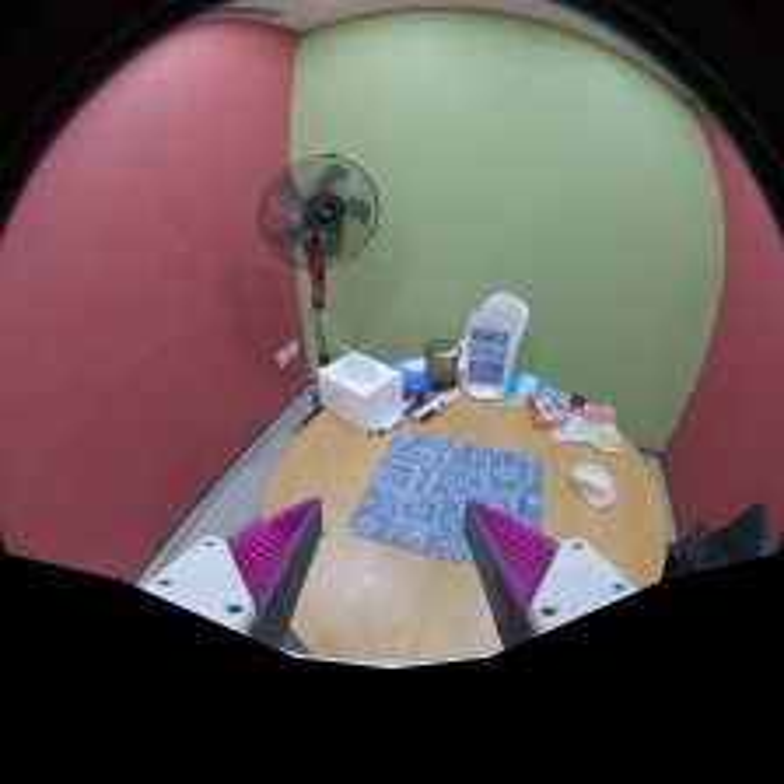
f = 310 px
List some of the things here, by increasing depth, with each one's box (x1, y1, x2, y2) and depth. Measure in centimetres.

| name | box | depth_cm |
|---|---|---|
| beige computer mouse | [570, 462, 616, 508] | 44.5 |
| blue patterned mat | [350, 430, 542, 564] | 49.6 |
| white tissue box | [318, 354, 402, 430] | 61.3 |
| orange snack packet | [528, 392, 567, 430] | 63.1 |
| blue box | [382, 360, 430, 399] | 70.6 |
| dark glass mug | [424, 340, 462, 392] | 74.9 |
| blue snack packet | [504, 374, 560, 406] | 75.6 |
| black pedestal fan | [259, 154, 382, 368] | 88.1 |
| white wall socket | [276, 340, 298, 368] | 170.5 |

